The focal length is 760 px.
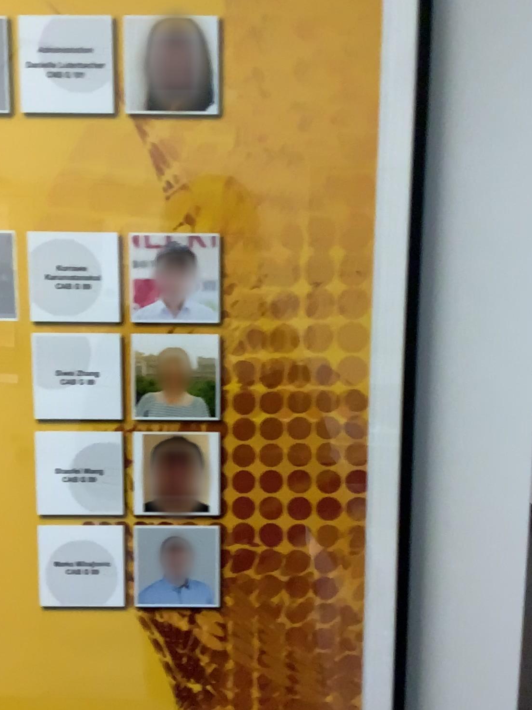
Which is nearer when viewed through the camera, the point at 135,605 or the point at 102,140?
the point at 102,140

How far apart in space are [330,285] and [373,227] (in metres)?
0.06

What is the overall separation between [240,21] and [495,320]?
0.33 meters

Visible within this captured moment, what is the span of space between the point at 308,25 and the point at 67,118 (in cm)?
21

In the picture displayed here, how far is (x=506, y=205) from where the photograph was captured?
2.17 ft

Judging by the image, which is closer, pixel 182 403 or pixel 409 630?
pixel 182 403

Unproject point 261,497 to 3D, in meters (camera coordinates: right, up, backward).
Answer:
(0.00, -0.13, -0.67)

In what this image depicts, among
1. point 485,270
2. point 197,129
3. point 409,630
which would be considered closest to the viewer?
point 197,129

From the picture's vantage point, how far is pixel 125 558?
678 millimetres

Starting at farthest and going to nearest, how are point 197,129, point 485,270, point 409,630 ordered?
1. point 409,630
2. point 485,270
3. point 197,129

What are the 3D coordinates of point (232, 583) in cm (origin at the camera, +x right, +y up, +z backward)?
(-3, -20, -68)

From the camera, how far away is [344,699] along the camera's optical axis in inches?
27.6

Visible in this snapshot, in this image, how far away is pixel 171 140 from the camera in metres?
0.63

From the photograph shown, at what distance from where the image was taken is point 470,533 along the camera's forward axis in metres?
0.70

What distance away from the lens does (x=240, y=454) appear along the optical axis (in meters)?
0.67

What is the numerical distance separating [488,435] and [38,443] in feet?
1.31

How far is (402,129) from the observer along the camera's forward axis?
63 cm

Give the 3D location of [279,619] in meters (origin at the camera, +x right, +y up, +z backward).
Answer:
(0.01, -0.24, -0.69)

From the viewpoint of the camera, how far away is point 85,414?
66 centimetres

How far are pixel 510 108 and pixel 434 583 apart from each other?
425mm

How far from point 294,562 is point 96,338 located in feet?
0.86

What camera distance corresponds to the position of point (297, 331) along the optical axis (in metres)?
0.66
